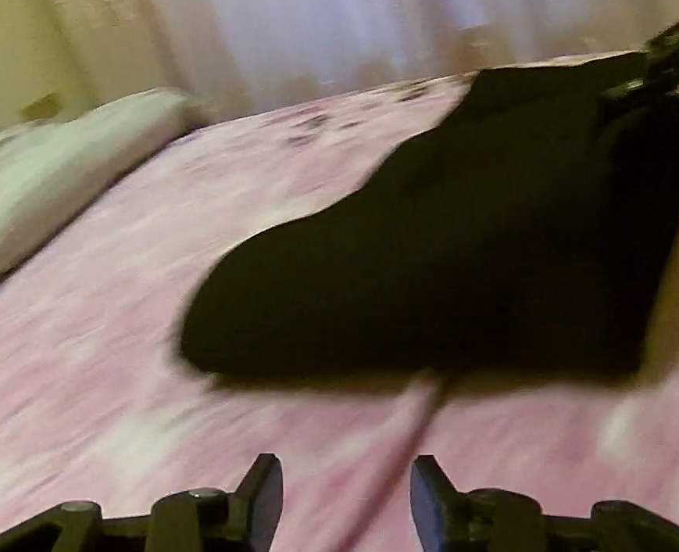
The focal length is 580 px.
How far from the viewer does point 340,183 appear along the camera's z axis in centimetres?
55.5

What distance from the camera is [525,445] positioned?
0.731 feet

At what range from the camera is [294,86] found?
64.95 inches

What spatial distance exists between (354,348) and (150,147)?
0.888m

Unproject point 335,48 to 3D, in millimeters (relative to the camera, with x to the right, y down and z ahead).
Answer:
(-14, -609, 1503)

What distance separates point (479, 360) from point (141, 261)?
0.484 metres

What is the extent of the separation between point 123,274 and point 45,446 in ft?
0.880

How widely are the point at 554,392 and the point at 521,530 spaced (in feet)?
0.554

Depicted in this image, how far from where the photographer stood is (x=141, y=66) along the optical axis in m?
1.946

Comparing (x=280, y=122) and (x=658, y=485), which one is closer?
(x=658, y=485)

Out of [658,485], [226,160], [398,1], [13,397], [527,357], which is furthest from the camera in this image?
[398,1]

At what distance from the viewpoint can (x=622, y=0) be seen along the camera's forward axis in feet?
3.495

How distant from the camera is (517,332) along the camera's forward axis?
10.18 inches

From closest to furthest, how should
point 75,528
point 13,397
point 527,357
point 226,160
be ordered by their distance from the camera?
point 75,528 → point 527,357 → point 13,397 → point 226,160

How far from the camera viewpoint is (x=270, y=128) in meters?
0.853

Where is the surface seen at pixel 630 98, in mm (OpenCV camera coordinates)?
(183, -118, 335)

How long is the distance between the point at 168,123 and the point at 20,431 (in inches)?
29.90

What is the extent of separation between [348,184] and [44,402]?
0.339 meters

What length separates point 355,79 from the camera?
152.8cm

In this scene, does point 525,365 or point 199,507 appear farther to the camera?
point 525,365

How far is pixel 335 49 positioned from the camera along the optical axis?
150.6 centimetres

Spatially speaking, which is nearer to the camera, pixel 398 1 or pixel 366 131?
pixel 366 131

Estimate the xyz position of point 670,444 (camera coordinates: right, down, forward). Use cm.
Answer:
(12.8, 6.2, 19.7)
